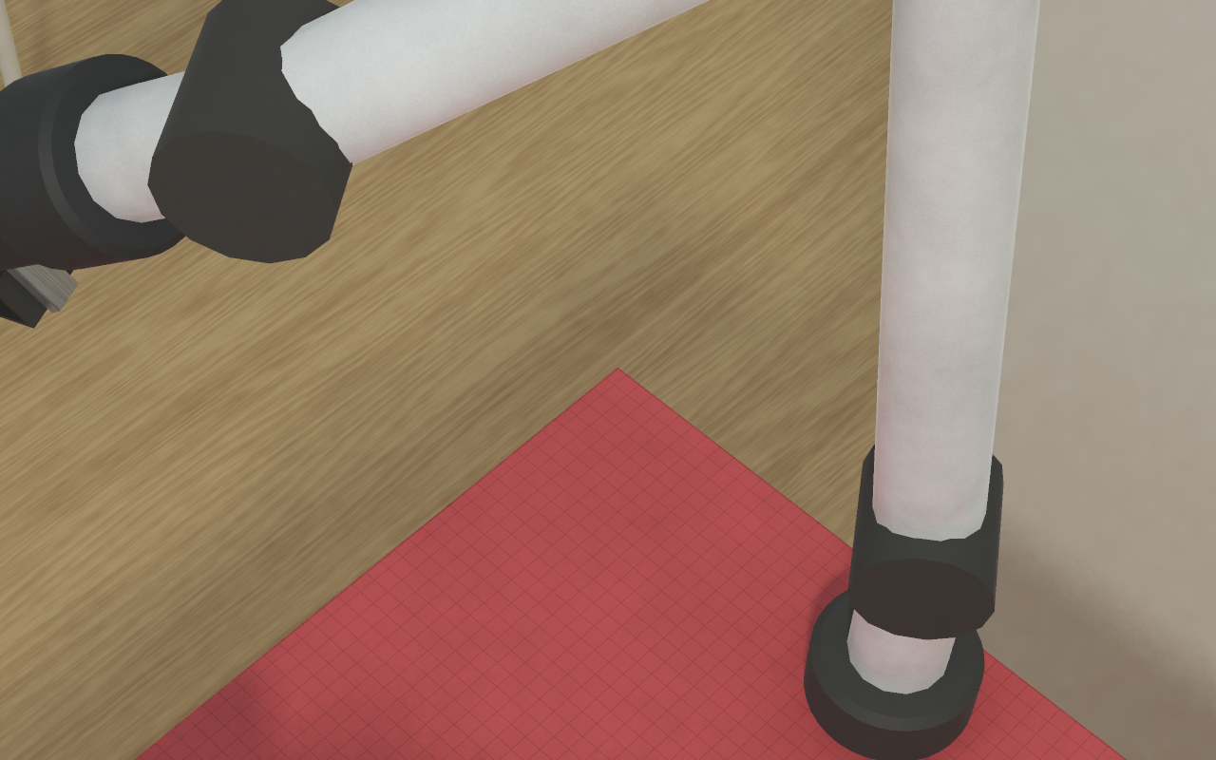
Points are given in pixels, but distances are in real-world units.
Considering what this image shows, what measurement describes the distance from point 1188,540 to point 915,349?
23.63 inches

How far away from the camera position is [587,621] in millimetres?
1046

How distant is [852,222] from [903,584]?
1303 millimetres

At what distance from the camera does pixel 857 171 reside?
222.6cm

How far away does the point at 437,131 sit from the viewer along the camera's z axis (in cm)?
223.9

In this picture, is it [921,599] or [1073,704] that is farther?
[1073,704]

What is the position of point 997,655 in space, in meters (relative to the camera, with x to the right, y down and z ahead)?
(0.263, 0.185, 1.580)

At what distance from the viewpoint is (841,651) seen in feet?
3.282

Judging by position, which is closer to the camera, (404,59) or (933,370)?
(404,59)

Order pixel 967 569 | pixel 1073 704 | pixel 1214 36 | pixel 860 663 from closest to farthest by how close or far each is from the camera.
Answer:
pixel 967 569 → pixel 860 663 → pixel 1214 36 → pixel 1073 704

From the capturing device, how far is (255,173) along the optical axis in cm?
68.4

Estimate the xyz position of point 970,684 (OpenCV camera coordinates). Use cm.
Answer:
(15.3, 12.9, 99.3)

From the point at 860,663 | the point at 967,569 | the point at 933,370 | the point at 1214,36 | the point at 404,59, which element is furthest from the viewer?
the point at 1214,36

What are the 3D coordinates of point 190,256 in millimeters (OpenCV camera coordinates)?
(-380, -112, 2134)

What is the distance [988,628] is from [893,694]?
598mm

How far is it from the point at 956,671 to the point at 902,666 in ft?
0.117

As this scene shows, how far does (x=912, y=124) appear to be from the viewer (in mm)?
731

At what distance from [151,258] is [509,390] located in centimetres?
35.8

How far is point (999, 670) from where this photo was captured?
3.405 ft

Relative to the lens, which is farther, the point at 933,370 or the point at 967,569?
the point at 967,569

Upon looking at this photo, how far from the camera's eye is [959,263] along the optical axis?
772 millimetres

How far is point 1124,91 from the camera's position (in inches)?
46.53

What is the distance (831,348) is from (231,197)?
4.704 feet
